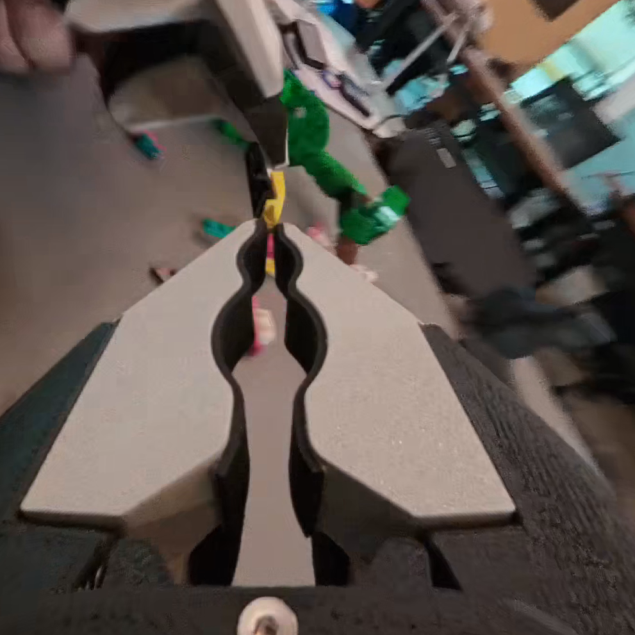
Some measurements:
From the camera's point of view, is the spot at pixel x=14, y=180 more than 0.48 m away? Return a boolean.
false
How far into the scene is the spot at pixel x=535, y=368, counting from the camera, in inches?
approximately 24.2 in
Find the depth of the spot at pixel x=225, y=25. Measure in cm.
approximately 15.1 cm
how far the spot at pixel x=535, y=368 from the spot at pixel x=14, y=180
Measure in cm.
approximately 56.5 cm
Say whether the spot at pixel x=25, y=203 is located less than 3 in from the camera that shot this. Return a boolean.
false
